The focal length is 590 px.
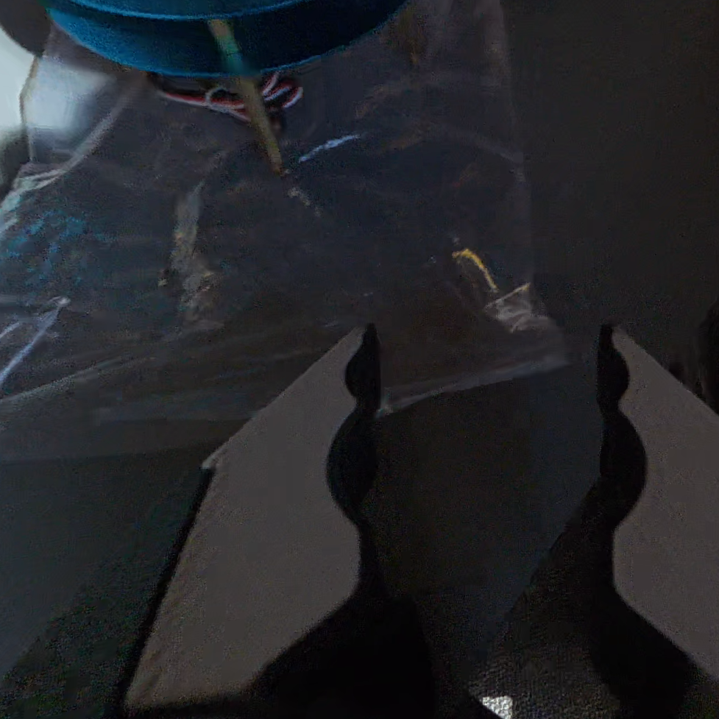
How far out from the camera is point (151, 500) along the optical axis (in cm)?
17.9

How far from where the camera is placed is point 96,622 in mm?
76

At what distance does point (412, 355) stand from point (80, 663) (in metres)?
0.127

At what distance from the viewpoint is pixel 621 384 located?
0.108 metres

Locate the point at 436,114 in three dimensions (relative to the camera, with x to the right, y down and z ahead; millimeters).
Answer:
(31, -91, 225)

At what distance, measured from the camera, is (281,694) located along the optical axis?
0.065 m

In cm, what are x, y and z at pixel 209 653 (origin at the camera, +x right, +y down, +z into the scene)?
(-1.5, 3.2, 6.9)

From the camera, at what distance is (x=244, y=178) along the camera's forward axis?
8.80 inches

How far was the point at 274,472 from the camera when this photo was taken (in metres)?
0.094

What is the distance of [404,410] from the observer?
0.177 meters

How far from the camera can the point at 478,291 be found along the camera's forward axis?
0.190m

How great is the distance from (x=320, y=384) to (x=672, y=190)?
15.6 centimetres

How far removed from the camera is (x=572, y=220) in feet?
0.644

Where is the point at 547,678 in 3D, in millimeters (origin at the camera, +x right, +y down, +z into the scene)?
(55, 94, 162)
